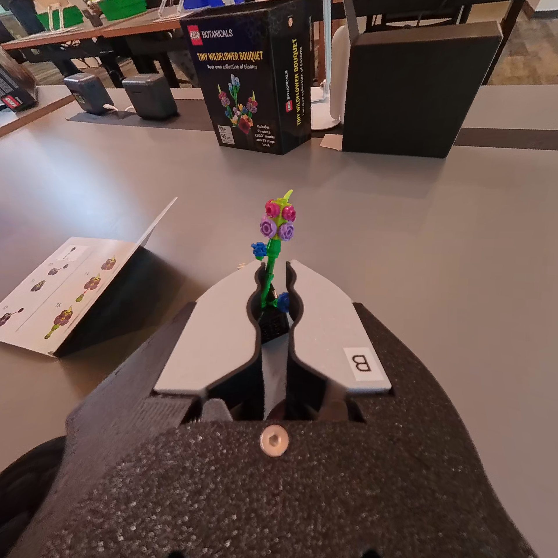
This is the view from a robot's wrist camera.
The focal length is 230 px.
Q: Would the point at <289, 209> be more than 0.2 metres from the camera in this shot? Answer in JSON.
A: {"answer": false}
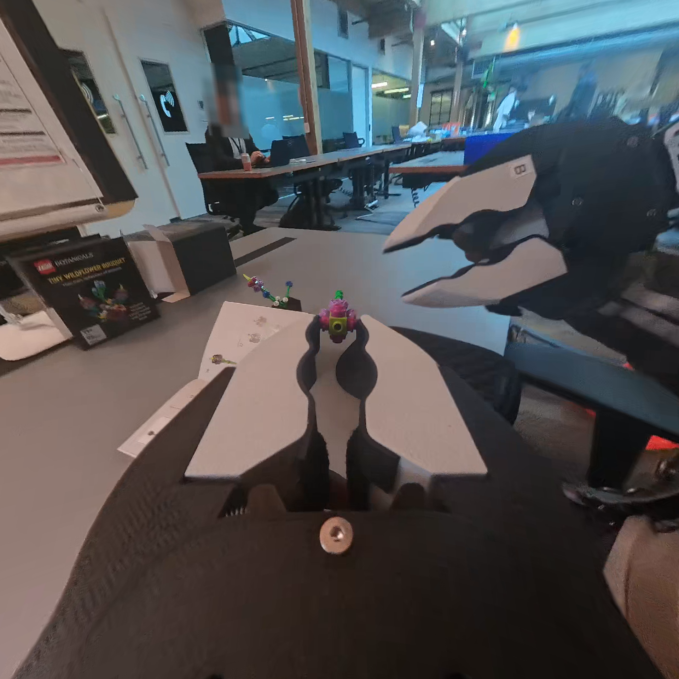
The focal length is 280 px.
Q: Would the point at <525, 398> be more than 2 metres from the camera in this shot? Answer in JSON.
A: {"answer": false}
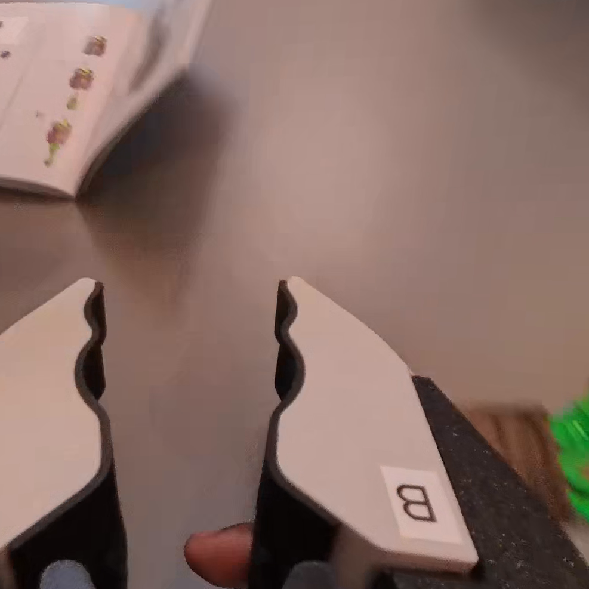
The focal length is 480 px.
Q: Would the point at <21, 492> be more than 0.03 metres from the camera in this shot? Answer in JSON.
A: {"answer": true}
